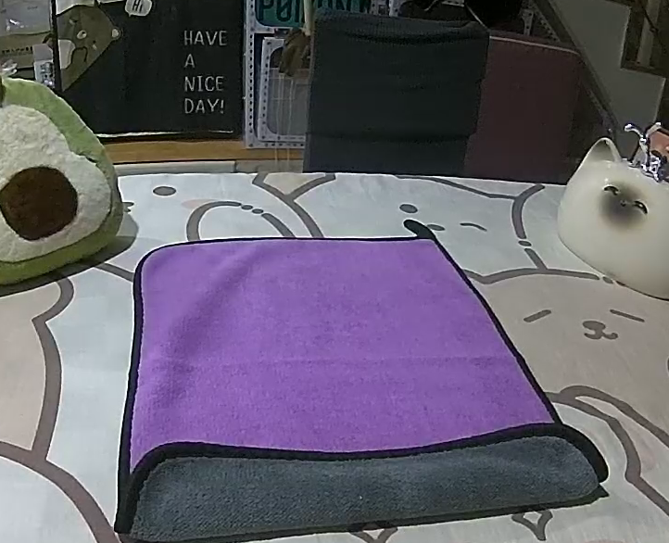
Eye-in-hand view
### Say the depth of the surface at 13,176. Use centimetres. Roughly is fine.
52

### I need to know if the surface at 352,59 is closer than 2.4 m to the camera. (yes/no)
yes

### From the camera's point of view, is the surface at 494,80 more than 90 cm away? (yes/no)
yes

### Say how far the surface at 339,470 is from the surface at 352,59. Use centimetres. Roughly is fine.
111

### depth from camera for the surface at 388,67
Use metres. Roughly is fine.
1.38

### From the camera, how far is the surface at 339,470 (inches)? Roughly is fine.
15

